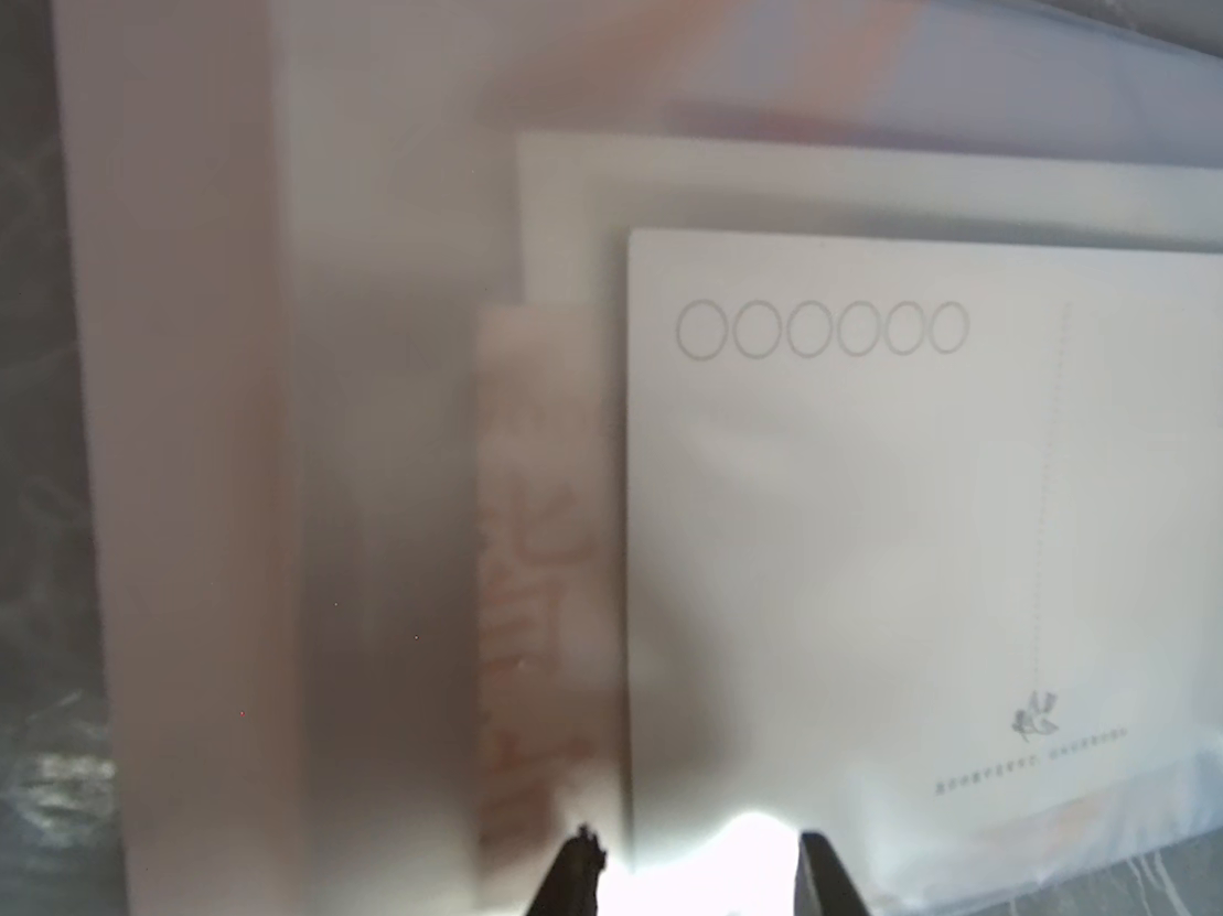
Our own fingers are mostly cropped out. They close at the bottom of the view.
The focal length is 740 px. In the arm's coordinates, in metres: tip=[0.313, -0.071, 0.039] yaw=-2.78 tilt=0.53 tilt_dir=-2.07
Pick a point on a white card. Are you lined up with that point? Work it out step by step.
White card: pixel (962, 446)
Spot straight below the gripper: (651, 796)
Gap right in the image: about 0.049 m
Gap up in the image: about 0.048 m
Image right, in the arm's axes = (cos(yaw), sin(yaw)) = (cos(-2.78), sin(-2.78)) = (-0.935, -0.354)
Image up, in the arm's axes = (-sin(yaw), cos(yaw)) = (0.354, -0.935)
Move = gap right * image right + gap up * image up = 0.049 * (-0.935, -0.354) + 0.048 * (0.354, -0.935) = (-0.029, -0.062) m
Target = tip + move = (0.313, -0.071) + (-0.029, -0.062) = (0.284, -0.133) m
Distance to move = sqrt((-0.029)^2 + (-0.062)^2) = 0.068 m
Lined up (within 0.02 m)? 0.068 >= 0.02, so no
